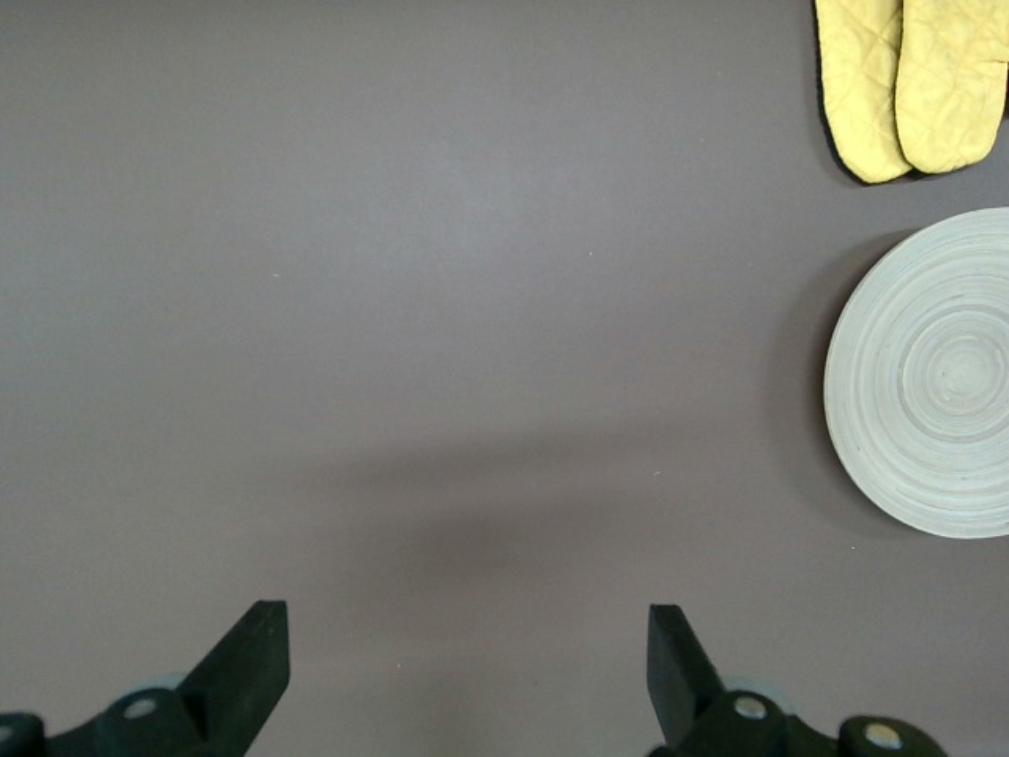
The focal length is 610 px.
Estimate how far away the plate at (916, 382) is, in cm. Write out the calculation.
Physical size ≈ 26.6 cm
Edges: (916, 234), (916, 527)
Size in the image = 527 − 234 = 293 px
Depth = focal length × physical size ÷ size in the image = 610 × 26.6 ÷ 293 = 55.4 cm
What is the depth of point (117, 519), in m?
0.562
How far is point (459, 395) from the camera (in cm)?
55.6
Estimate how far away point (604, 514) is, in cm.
57.6
